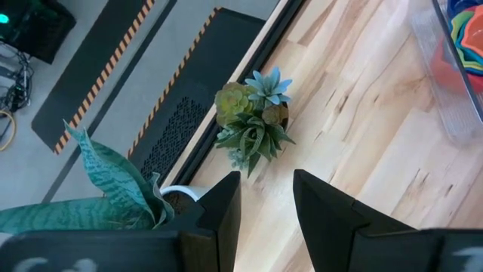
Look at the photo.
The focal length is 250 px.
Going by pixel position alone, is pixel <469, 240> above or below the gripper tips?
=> below
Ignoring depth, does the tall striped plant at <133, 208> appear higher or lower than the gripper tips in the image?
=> lower
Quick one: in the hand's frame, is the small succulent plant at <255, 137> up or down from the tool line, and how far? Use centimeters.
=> 4.3 down
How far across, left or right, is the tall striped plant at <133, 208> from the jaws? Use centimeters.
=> 13.8 to the left
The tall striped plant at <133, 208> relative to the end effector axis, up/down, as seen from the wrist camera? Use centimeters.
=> 11.5 down
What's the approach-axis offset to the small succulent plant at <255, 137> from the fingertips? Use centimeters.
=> 17.9
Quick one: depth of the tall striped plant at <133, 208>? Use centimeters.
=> 27.9
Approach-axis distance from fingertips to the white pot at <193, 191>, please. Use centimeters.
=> 19.5
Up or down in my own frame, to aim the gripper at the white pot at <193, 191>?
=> down
